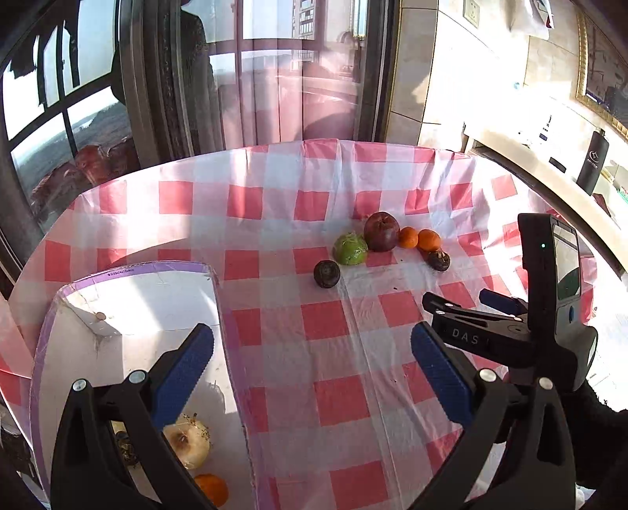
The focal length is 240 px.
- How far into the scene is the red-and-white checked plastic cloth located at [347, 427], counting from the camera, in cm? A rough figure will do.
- 22 centimetres
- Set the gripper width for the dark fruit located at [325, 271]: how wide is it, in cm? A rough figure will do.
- 4 centimetres
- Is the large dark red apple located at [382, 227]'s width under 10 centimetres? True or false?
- True
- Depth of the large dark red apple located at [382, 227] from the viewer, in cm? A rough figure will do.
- 38 centimetres
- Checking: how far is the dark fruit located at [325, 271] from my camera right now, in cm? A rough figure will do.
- 34 centimetres
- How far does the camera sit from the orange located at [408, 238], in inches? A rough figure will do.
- 16 inches
